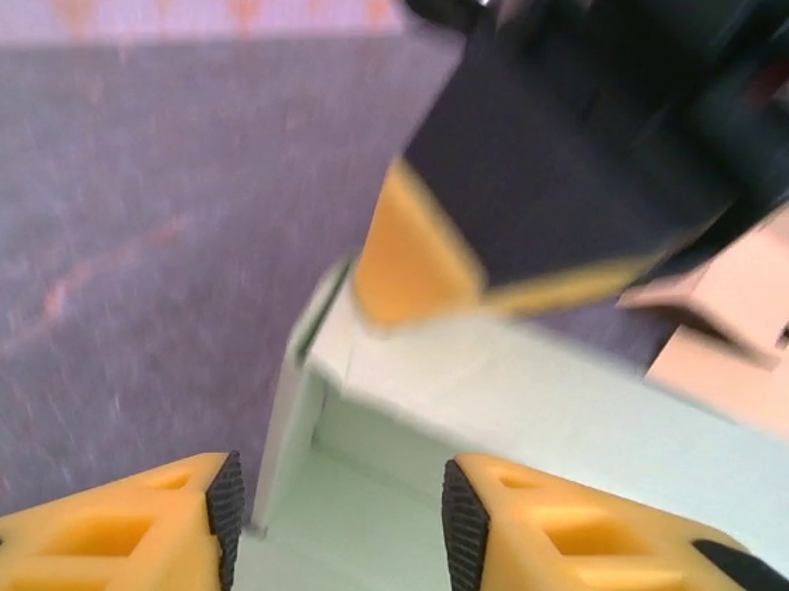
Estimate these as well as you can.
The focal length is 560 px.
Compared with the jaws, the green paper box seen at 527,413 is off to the right.
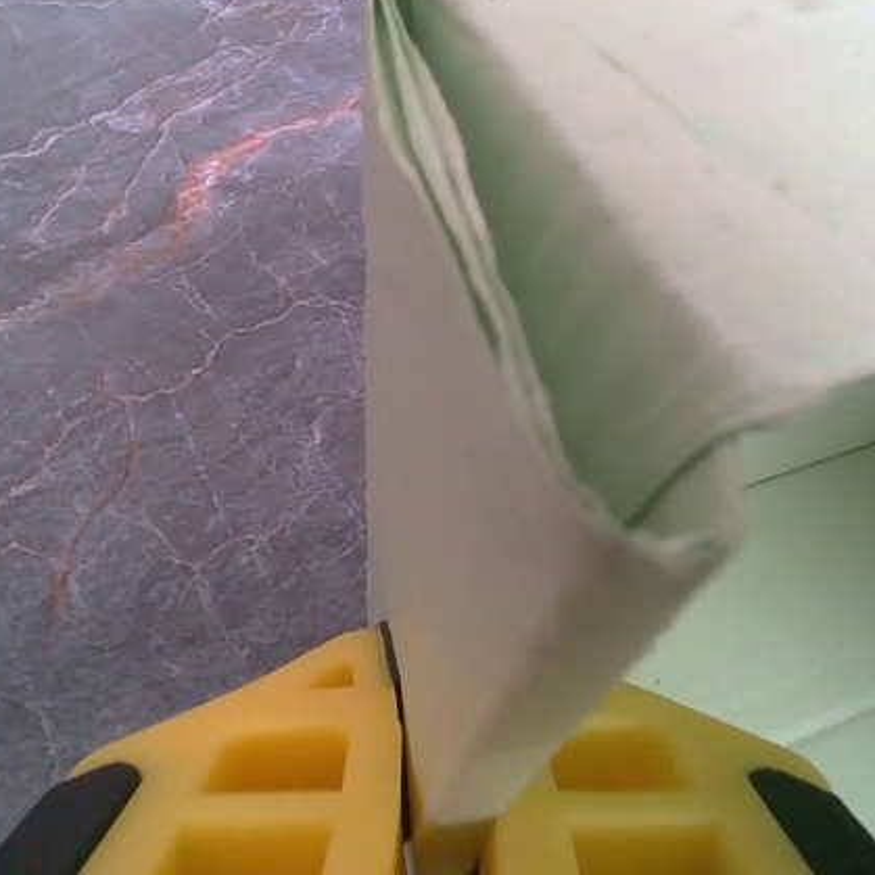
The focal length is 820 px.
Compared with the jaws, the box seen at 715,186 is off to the right.
